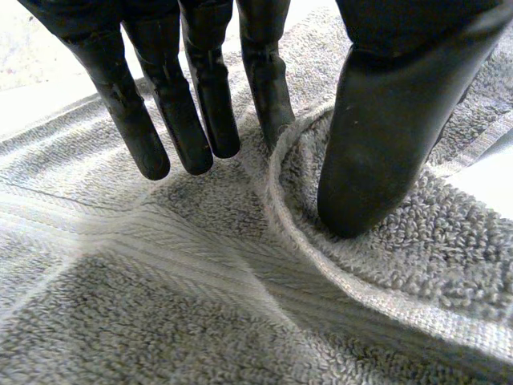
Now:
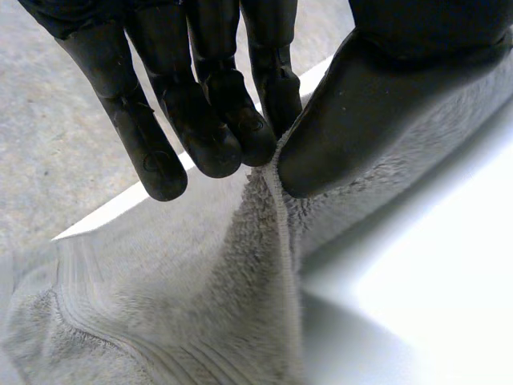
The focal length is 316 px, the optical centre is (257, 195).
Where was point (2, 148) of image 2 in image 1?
out of view
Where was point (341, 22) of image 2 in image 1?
out of view
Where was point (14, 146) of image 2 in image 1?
out of view
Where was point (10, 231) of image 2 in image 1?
out of view
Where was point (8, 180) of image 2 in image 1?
out of view
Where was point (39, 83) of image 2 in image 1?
out of view
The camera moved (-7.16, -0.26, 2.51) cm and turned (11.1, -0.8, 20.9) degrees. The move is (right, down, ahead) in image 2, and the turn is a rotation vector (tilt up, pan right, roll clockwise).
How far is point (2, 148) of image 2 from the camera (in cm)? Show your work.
In image 1: out of view, so can't triangulate
Depth ≈ 50.4 cm
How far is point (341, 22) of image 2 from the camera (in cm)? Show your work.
In image 1: out of view, so can't triangulate
Depth ≈ 94.3 cm
